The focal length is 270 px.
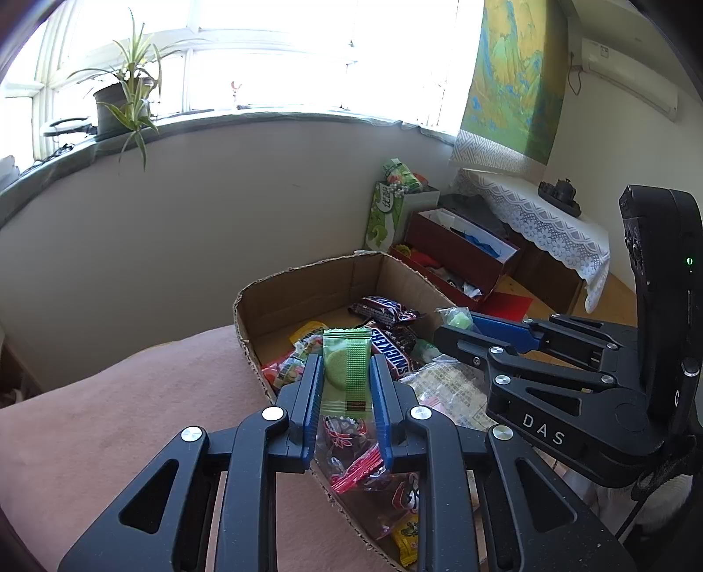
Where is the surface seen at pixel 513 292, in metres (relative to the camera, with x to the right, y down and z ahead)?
(0.606, 0.000, 0.847)

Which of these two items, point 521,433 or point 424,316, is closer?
point 521,433

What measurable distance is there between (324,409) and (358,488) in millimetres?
53

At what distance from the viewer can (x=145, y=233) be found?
1.477ft

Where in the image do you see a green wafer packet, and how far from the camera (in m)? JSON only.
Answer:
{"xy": [345, 370], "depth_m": 0.121}

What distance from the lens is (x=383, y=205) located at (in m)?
0.782

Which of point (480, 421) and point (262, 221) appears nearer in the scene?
point (480, 421)

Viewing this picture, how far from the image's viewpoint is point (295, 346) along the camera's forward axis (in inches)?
8.87

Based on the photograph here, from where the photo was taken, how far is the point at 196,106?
2.803ft

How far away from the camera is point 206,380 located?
21.0 centimetres

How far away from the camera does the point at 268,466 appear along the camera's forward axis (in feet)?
0.207

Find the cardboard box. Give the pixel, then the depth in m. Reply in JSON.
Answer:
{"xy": [307, 282], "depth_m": 0.258}

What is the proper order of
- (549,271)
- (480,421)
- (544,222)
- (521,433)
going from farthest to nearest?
1. (549,271)
2. (544,222)
3. (480,421)
4. (521,433)

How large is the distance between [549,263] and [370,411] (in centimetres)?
134.7

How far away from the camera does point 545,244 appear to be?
77.5 cm

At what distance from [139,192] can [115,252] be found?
0.467 ft

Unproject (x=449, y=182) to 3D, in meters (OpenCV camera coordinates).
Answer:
(0.419, -0.448, 0.981)

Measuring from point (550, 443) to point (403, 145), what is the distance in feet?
2.811

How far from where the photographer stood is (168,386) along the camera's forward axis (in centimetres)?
19.5
